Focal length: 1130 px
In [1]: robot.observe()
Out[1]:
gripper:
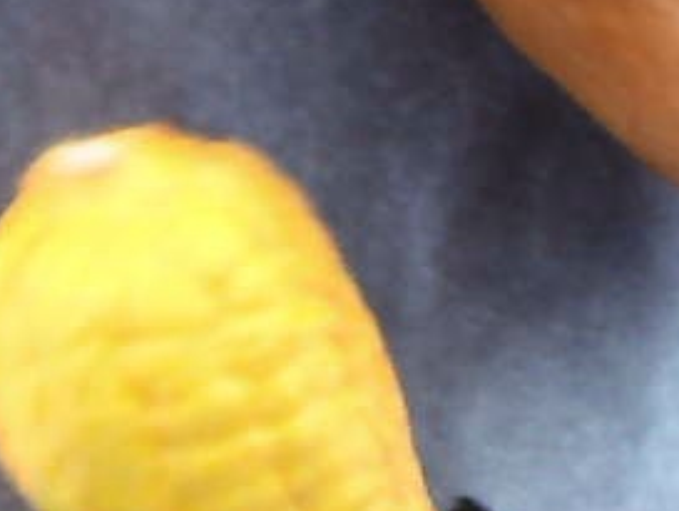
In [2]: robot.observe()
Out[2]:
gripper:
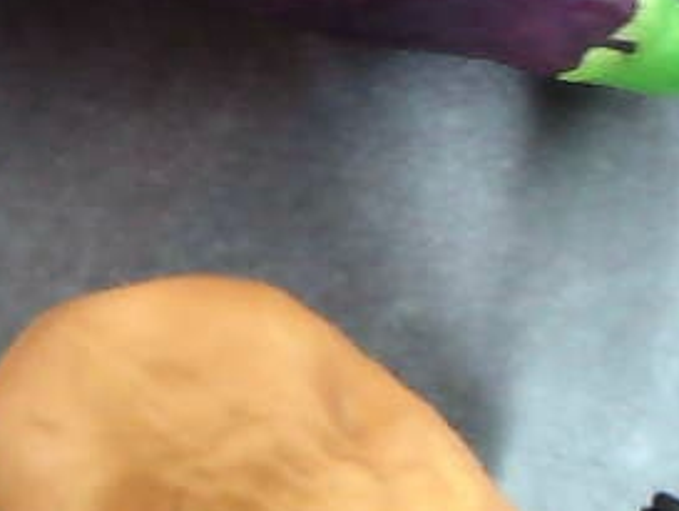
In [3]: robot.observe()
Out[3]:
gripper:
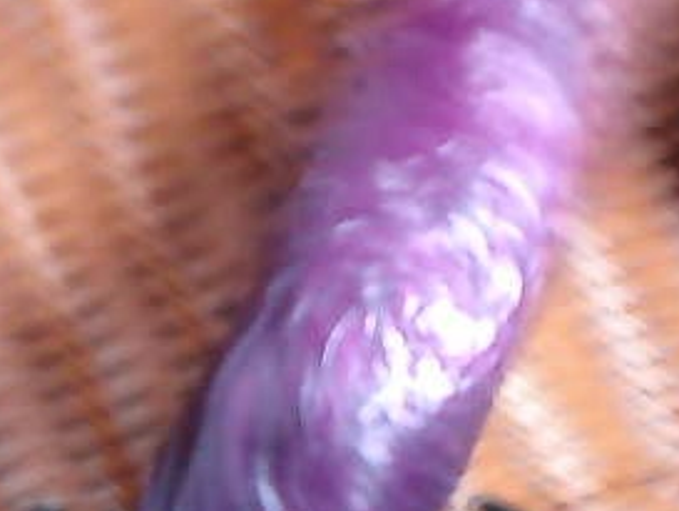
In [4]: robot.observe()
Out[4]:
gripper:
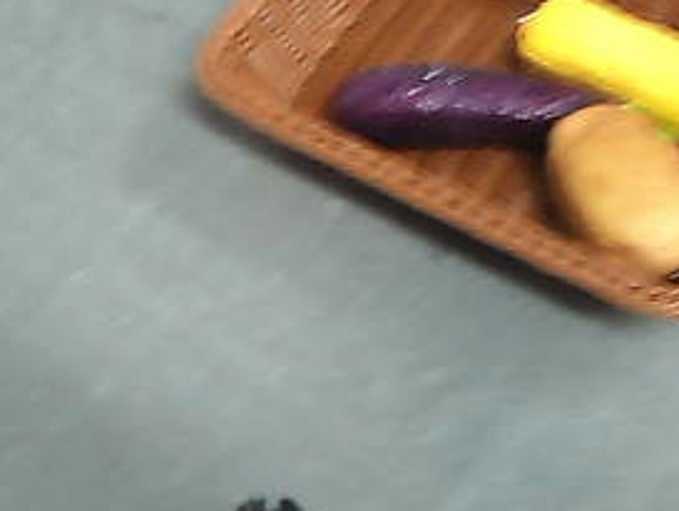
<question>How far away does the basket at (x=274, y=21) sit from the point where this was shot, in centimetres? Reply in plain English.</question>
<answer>The camera is 61.8 cm from the basket at (x=274, y=21).</answer>
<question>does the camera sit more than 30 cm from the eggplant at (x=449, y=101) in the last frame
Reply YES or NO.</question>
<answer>YES.</answer>
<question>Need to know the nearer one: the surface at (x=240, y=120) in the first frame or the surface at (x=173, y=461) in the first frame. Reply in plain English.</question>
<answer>The surface at (x=173, y=461) in the first frame, I think.</answer>
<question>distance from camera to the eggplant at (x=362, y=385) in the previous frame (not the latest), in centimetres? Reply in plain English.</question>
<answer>10.8 cm.</answer>
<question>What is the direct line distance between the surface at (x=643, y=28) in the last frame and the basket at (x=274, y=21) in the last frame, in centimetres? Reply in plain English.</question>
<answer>roughly 19.1 cm</answer>
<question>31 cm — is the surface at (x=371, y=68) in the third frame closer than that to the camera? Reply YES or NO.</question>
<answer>YES.</answer>
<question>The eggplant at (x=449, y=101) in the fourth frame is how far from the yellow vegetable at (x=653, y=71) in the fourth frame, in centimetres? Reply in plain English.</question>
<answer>Roughly 10.2 cm in a straight line.</answer>
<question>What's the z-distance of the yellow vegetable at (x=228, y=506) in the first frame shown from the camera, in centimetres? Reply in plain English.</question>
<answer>It's roughly 10.5 cm from the lens.</answer>
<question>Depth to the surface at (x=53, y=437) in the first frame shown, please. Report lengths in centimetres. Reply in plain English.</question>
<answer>About 10.5 cm from the camera.</answer>
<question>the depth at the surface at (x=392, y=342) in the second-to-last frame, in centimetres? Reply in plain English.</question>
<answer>Close to 11.0 cm.</answer>
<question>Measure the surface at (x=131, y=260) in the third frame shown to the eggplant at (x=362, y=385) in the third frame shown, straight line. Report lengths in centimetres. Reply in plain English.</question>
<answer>It comes to 7.9 cm.</answer>
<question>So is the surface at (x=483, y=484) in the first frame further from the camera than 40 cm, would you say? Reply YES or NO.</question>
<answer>NO.</answer>
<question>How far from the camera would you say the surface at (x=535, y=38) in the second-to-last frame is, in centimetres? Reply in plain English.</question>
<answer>I'd estimate 12.7 cm.</answer>
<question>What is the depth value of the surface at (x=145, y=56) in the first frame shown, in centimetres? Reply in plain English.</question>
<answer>Roughly 14.0 cm from the viewpoint.</answer>
